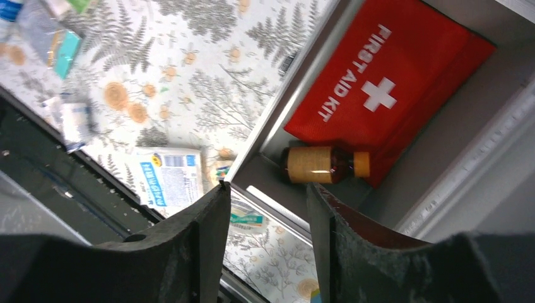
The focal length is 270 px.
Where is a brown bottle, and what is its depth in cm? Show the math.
Pixel: (322, 164)
Edge pixels: (281, 165), (369, 165)
Apparent span = 369 − 281 = 88 px
Physical span ≈ 9.8 cm
Distance = focal length × physical span ÷ apparent span = 270 × 9.8 ÷ 88 = 30.1 cm
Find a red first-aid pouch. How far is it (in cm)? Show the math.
Pixel: (407, 55)
Edge pixels: (334, 52), (432, 115)
Apparent span = √((432 − 334)² + (115 − 52)²) = 117 px
Physical span ≈ 12.7 cm
Distance = focal length × physical span ÷ apparent span = 270 × 12.7 ÷ 117 = 29.3 cm
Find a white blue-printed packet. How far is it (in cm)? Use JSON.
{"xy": [166, 166], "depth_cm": 38.1}
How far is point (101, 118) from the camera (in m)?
0.41
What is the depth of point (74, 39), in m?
0.37
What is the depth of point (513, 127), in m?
0.20
